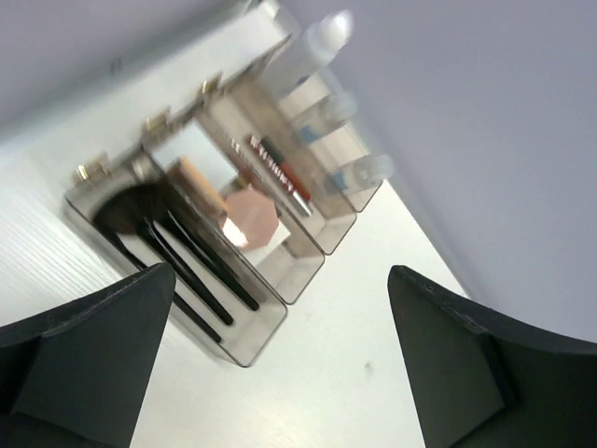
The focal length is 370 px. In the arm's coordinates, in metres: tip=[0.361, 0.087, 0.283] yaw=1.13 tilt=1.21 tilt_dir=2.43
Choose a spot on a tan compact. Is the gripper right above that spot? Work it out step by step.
Tan compact: at (197, 178)
Where the gripper would land: (133, 297)
Offset right in the image ≈ 0.028 m
Offset up in the image ≈ 0.106 m
Image right, in the arm's axes = (cos(yaw), sin(yaw)) = (cos(1.13), sin(1.13)) = (0.427, 0.904)
Image up, in the arm's axes = (-sin(yaw), cos(yaw)) = (-0.904, 0.427)
Move = offset right × image right + offset up × image up = 0.028 × (0.427, 0.904) + 0.106 × (-0.904, 0.427) = (-0.084, 0.071) m
Target = tip + move = (0.361, 0.087) + (-0.084, 0.071) = (0.277, 0.158) m
Length of the move = √((-0.084)² + 0.071²) = 0.110 m
Lined up (within 0.02 m)? 0.110 ≥ 0.02, so no
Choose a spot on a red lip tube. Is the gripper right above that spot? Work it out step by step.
Red lip tube: at (278, 168)
Where the gripper would land: (133, 297)
Offset right in the image ≈ 0.158 m
Offset up in the image ≈ 0.171 m
Image right, in the arm's axes = (cos(yaw), sin(yaw)) = (cos(1.13), sin(1.13)) = (0.427, 0.904)
Image up, in the arm's axes = (-sin(yaw), cos(yaw)) = (-0.904, 0.427)
Move = offset right × image right + offset up × image up = 0.158 × (0.427, 0.904) + 0.171 × (-0.904, 0.427) = (-0.087, 0.216) m
Target = tip + move = (0.361, 0.087) + (-0.087, 0.216) = (0.274, 0.303) m
Length of the move = √((-0.087)² + 0.216²) = 0.233 m
Lined up (within 0.02 m)? 0.233 ≥ 0.02, so no
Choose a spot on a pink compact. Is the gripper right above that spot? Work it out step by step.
Pink compact: at (250, 217)
Where the gripper would land: (133, 297)
Offset right in the image ≈ 0.095 m
Offset up in the image ≈ 0.083 m
Image right, in the arm's axes = (cos(yaw), sin(yaw)) = (cos(1.13), sin(1.13)) = (0.427, 0.904)
Image up, in the arm's axes = (-sin(yaw), cos(yaw)) = (-0.904, 0.427)
Move = offset right × image right + offset up × image up = 0.095 × (0.427, 0.904) + 0.083 × (-0.904, 0.427) = (-0.034, 0.121) m
Target = tip + move = (0.361, 0.087) + (-0.034, 0.121) = (0.327, 0.208) m
Length of the move = √((-0.034)² + 0.121²) = 0.126 m
Lined up (within 0.02 m)? 0.126 ≥ 0.02, so no
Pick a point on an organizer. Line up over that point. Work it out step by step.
Organizer: at (271, 322)
Where the gripper would land: (133, 297)
Offset right in the image ≈ 0.162 m
Offset up in the image ≈ -0.024 m
Image right, in the arm's axes = (cos(yaw), sin(yaw)) = (cos(1.13), sin(1.13)) = (0.427, 0.904)
Image up, in the arm's axes = (-sin(yaw), cos(yaw)) = (-0.904, 0.427)
Move = offset right × image right + offset up × image up = 0.162 × (0.427, 0.904) + (-0.024) × (-0.904, 0.427) = (0.091, 0.136) m
Target = tip + move = (0.361, 0.087) + (0.091, 0.136) = (0.452, 0.223) m
Length of the move = √(0.091² + 0.136²) = 0.164 m
Lined up already (within 0.02 m)? 0.164 ≥ 0.02, so no
